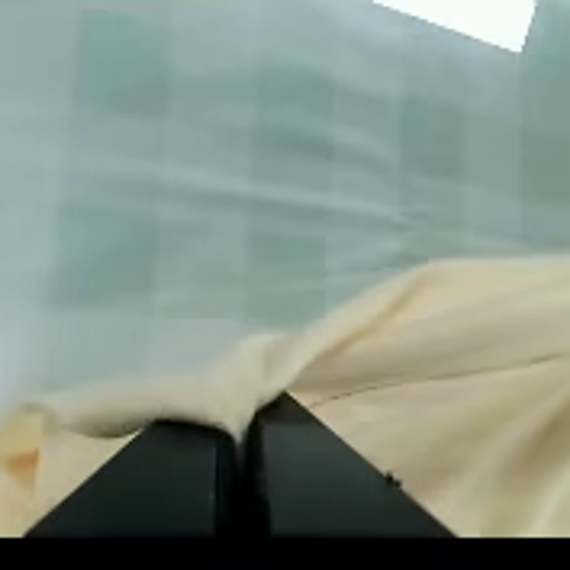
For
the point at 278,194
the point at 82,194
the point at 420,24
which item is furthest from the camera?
the point at 420,24

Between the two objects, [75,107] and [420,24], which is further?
[420,24]

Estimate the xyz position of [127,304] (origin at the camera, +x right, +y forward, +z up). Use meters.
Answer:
(-0.059, 0.286, -0.007)

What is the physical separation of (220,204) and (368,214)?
74 millimetres

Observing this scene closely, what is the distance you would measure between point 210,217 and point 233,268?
0.074 ft

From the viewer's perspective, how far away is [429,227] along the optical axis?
1.208 feet

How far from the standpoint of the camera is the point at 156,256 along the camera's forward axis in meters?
0.295

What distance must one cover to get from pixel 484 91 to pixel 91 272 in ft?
0.750

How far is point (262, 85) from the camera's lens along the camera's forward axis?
33.0cm

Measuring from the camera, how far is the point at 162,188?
300 mm

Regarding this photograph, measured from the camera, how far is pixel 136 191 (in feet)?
0.966

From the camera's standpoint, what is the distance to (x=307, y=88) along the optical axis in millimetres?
341

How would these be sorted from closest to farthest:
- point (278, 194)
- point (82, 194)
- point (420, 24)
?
point (82, 194)
point (278, 194)
point (420, 24)

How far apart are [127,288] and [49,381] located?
0.045m

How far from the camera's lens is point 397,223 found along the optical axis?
35.8 centimetres

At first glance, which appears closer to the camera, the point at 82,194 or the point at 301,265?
the point at 82,194

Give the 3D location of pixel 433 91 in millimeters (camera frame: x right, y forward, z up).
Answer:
(72, 379, 94)

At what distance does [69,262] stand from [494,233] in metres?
0.215

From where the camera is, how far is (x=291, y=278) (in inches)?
12.80

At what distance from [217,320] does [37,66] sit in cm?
11.7

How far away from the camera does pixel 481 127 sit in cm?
39.3

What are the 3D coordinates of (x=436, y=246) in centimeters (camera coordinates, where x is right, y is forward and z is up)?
(7.1, 36.8, 1.8)
